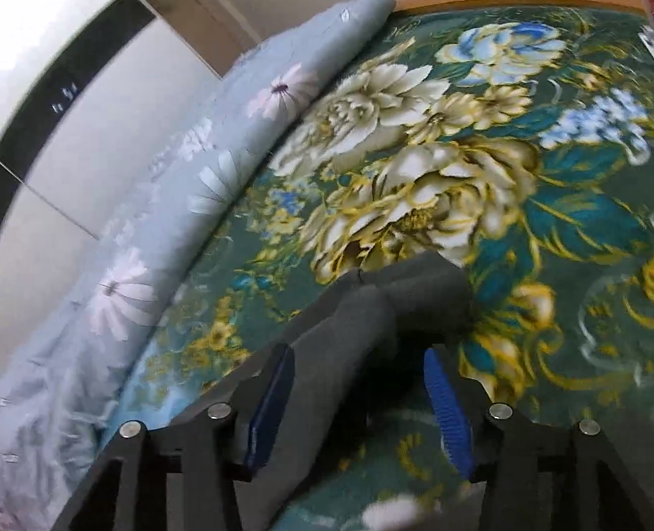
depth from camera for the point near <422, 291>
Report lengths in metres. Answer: 0.177 m.
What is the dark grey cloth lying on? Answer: The green floral fabric
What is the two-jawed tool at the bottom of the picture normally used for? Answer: It is used for gripping and picking up objects.
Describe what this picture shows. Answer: A black gripper with blue pads reaches toward a dark grey piece of cloth on a green floral fabric, with a pale blue-grey flowered fabric along the left side and light floor tiles beyond it.
